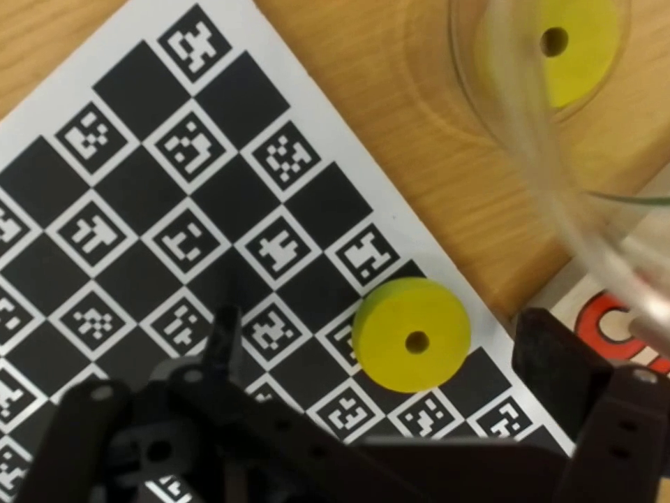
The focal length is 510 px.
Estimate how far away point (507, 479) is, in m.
0.087
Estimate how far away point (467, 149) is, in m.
0.159
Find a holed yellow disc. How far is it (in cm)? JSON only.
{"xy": [414, 324], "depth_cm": 15.6}
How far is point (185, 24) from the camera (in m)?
0.140
